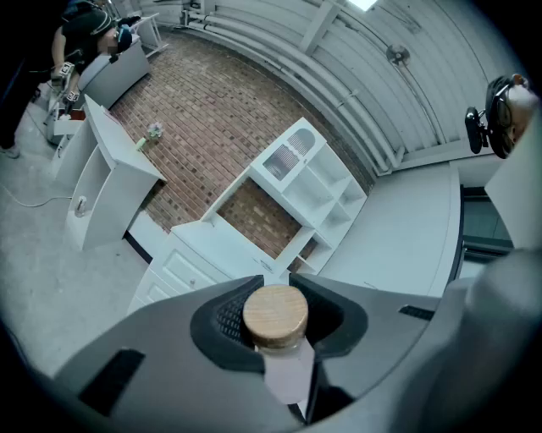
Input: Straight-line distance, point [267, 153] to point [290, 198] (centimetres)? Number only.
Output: 49
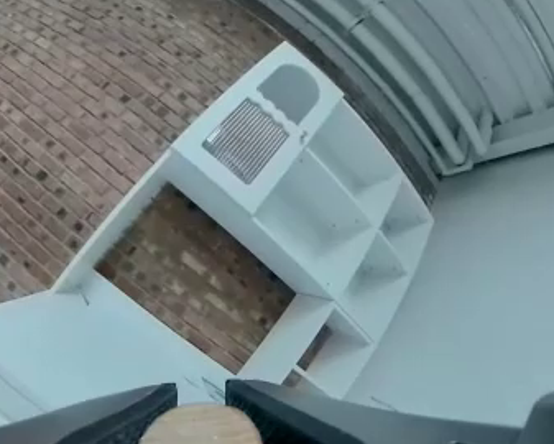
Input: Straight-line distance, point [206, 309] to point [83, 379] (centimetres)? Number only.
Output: 65
